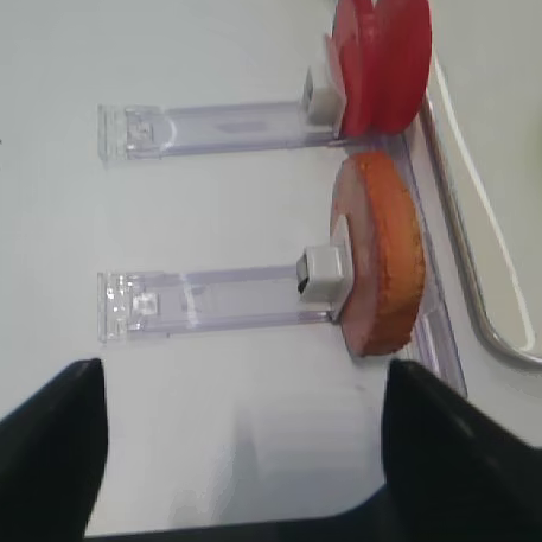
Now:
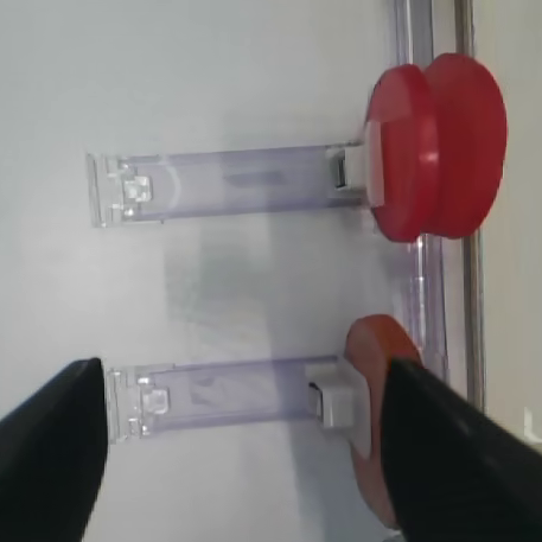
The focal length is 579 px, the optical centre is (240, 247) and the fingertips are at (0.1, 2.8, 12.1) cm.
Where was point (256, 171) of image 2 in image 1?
[243, 121]
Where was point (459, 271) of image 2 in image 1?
[433, 191]
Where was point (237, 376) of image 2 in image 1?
[227, 285]
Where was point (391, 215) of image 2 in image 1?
[352, 112]
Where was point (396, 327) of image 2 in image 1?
[375, 158]
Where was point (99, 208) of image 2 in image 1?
[105, 144]
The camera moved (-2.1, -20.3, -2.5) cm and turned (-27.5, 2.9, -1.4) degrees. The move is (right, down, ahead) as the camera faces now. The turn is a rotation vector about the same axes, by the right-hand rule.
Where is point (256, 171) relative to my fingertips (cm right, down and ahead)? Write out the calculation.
Match in image 1: (243, 121)
Lens distortion: small
Without the rotation = (243, 121) rotated by (27.5, -2.9, 1.4) degrees = (218, -236)
Disparity in y = -236 − 171 = -407 px
Pixels from centre = -236 − 247 = -483 px
Depth = (focal length × move down − pixels from centre × move ahead) ÷ disparity = (579 × (-20.3) − (-483) × (-2.5)) ÷ (-407) = (-11753.7 − 1207.5) ÷ (-407) = -12961.2 ÷ (-407) = 31.8 cm
Right of the camera = (x − centre x) × depth ÷ focal length = (256 − 240) × 31.8 ÷ 579 = 0.9 cm
Down from the camera = (y − centre y) × depth ÷ focal length = (171 − 247) × 31.8 ÷ 579 = -4.2 cm
Offset = (right, down, depth) − fingertips = (0.9, -4.2, 31.8) − (0.1, 2.8, 12.1) = (0.8, -7.0, 19.7) cm
Between the fingers? no
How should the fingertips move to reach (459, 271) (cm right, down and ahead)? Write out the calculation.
Match in image 1: (433, 191)
Lens distortion: small
Without the rotation = (433, 191) rotated by (27.5, -2.9, 1.4) degrees = (438, -120)
Disparity in y = -120 − 271 = -391 px
Pixels from centre = -120 − 247 = -367 px
Depth = (focal length × move down − pixels from centre × move ahead) ÷ disparity = (579 × (-20.3) − (-367) × (-2.5)) ÷ (-391) = (-11753.7 − 917.5) ÷ (-391) = -12671.2 ÷ (-391) = 32.4 cm
Right of the camera = (x − centre x) × depth ÷ focal length = (459 − 240) × 32.4 ÷ 579 = 12.3 cm
Down from the camera = (y − centre y) × depth ÷ focal length = (271 − 247) × 32.4 ÷ 579 = 1.3 cm
Offset = (right, down, depth) − fingertips = (12.3, 1.3, 32.4) − (0.1, 2.8, 12.1) = (12.2, -1.5, 20.3) cm
Between the fingers? no
